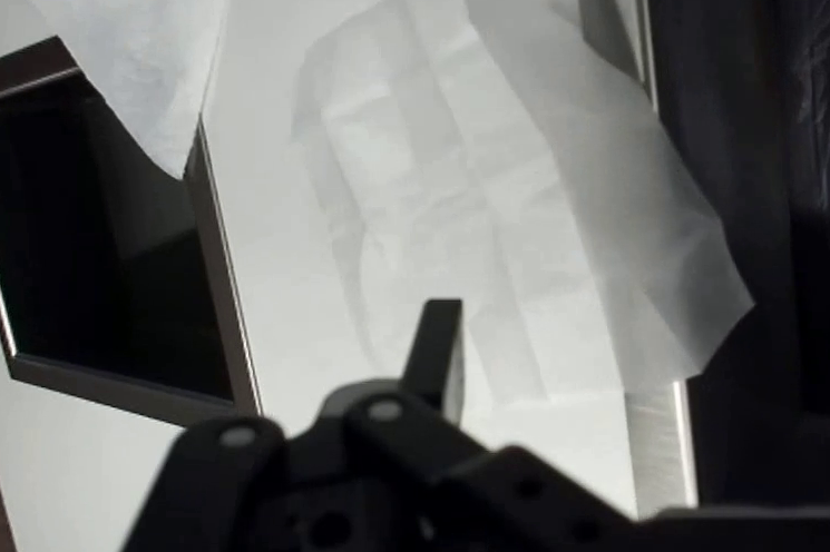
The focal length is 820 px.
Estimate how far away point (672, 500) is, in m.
0.215
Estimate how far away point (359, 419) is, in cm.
11.3
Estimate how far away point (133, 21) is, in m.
0.328
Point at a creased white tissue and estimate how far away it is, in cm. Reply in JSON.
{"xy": [509, 198], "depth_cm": 22.8}
